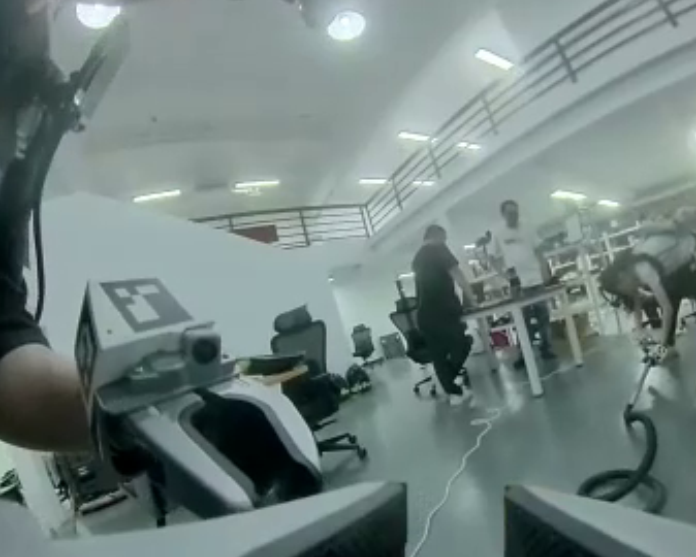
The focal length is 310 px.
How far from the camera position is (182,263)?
3742 millimetres

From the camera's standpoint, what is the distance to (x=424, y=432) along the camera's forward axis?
1.944 meters

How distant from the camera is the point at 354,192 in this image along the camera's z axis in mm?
8834

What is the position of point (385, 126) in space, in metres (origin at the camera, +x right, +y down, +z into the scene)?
(0.658, -3.324, 6.676)

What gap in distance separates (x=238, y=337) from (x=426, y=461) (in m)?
2.871

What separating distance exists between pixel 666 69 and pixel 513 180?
2286 millimetres

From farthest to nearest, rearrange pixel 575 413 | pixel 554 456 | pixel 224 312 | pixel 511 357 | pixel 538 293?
pixel 224 312
pixel 511 357
pixel 538 293
pixel 575 413
pixel 554 456

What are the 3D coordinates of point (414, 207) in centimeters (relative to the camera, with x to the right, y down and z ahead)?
(102.0, -117.2, 499.6)

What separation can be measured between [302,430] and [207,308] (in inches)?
152.52

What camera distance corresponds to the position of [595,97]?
7.479 feet

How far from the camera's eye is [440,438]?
173.1 centimetres

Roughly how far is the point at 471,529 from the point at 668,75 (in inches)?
146.98

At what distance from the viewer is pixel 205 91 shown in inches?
197.07

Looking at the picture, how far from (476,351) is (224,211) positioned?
742.8 centimetres

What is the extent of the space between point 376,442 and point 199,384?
7.209ft

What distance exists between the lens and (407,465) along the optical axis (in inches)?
60.39

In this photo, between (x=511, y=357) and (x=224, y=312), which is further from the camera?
(x=224, y=312)

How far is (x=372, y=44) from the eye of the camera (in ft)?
14.842

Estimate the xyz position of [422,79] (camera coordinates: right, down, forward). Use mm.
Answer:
(1135, -3745, 5351)

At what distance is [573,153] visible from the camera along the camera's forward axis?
10.006 feet

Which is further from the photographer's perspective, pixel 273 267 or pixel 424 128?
pixel 424 128

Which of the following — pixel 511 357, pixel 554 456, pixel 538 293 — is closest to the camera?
pixel 554 456

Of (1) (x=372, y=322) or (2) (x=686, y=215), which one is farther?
(1) (x=372, y=322)
